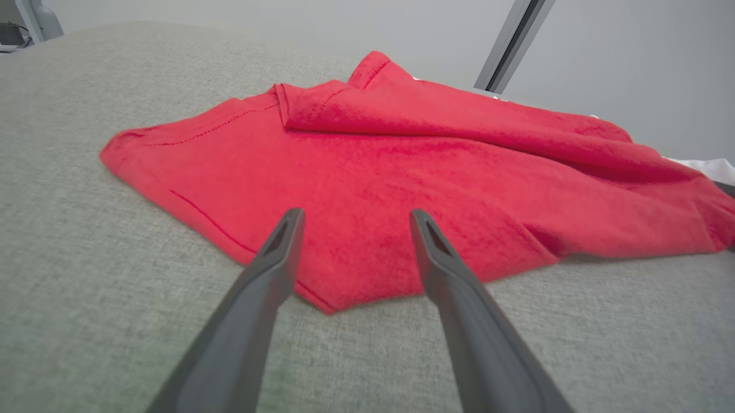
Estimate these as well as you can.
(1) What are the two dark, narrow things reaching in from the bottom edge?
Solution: They look like the two fingers of a gripper.
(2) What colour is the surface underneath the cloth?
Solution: Greenish grey
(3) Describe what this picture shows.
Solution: A partly folded red cloth lies on a grey surface, with two dark gripper fingers pointing towards it and a pale wall behind.
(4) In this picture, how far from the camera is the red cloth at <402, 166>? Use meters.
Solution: 0.174 m.
